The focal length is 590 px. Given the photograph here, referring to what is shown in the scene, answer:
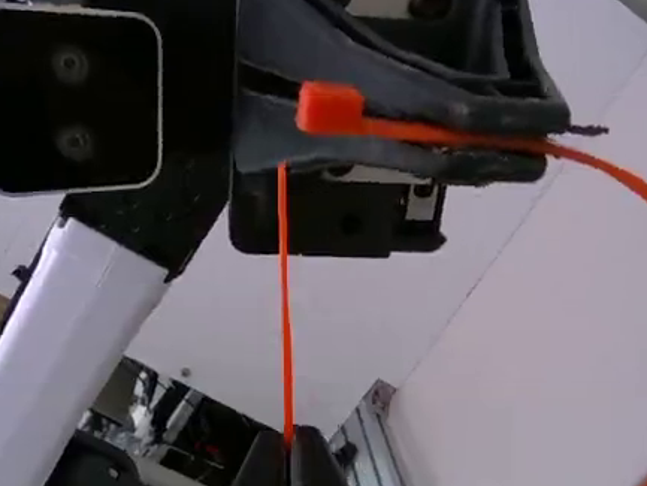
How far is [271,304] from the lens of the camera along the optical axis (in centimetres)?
84.3

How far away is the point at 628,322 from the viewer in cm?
60.4

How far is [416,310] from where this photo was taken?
0.87 metres

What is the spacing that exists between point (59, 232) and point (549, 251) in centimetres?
66.1

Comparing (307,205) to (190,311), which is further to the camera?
(190,311)

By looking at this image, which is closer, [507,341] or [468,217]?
[507,341]

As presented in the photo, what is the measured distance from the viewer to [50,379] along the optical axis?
0.27 meters

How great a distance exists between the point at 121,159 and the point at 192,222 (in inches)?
3.87

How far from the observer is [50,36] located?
123mm

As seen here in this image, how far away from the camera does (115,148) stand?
13.7cm

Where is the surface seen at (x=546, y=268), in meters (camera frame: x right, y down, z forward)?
(0.280, 0.032, 0.758)

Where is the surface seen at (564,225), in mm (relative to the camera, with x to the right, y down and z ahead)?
(307, -23, 770)

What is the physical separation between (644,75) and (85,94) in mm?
825

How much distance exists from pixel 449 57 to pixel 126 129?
0.08 metres

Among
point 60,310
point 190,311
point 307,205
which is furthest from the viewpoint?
point 190,311

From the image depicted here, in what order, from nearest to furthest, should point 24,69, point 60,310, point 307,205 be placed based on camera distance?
point 24,69 → point 307,205 → point 60,310

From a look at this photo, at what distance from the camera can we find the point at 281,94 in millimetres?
133

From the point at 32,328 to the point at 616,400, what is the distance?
20.73 inches

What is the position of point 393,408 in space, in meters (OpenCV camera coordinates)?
(0.105, 0.251, 0.894)

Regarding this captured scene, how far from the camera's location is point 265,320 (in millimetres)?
849

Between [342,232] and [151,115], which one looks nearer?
[151,115]

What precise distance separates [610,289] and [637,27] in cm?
37.8

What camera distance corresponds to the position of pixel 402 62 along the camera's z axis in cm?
9.9
